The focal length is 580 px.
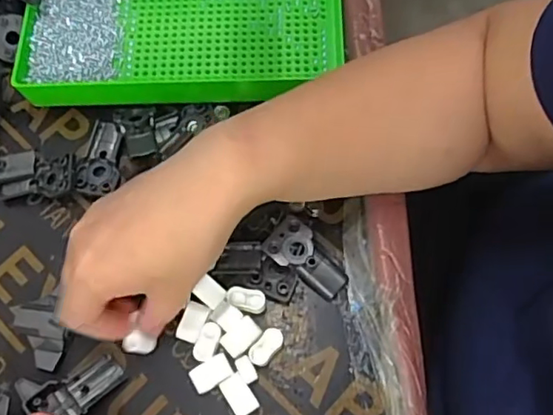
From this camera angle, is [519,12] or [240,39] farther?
[240,39]

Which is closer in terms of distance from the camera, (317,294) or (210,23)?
(317,294)

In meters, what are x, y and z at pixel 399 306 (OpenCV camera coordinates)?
(0.083, 0.067, 0.390)

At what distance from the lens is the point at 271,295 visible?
395mm

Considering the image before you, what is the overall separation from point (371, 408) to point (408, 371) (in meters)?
0.03

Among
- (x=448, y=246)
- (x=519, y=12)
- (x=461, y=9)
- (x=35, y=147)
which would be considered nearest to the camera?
(x=519, y=12)

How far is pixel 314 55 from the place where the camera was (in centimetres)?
45.3

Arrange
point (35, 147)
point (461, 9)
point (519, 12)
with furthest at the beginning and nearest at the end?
point (461, 9)
point (35, 147)
point (519, 12)

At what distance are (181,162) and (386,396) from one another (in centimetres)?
19.9

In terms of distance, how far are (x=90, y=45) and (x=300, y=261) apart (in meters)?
0.24

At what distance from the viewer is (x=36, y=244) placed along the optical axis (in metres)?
0.42

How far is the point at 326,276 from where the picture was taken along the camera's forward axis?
39.5cm

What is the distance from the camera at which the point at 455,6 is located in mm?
1337

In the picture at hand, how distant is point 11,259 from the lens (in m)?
0.42

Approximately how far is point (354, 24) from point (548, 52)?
0.18 meters

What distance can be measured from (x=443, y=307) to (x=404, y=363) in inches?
6.58

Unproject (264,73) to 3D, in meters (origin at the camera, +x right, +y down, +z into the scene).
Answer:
(-0.009, -0.106, 0.456)

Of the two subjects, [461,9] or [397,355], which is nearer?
[397,355]

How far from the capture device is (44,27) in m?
0.46

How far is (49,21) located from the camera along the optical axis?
0.46m

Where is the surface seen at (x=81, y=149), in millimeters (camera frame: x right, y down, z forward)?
(-152, -45, 448)

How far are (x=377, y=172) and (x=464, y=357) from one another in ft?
0.62

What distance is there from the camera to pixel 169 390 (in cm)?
38.2
